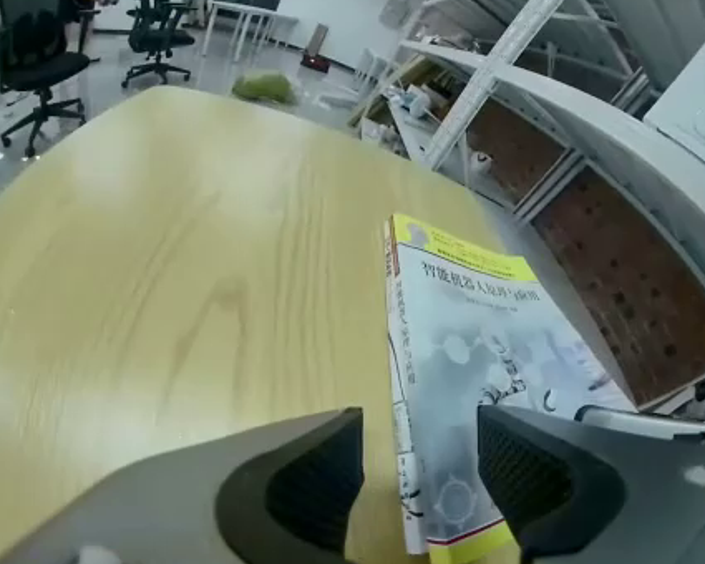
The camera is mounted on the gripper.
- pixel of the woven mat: Woven mat not found
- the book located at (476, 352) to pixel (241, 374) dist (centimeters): 15.4
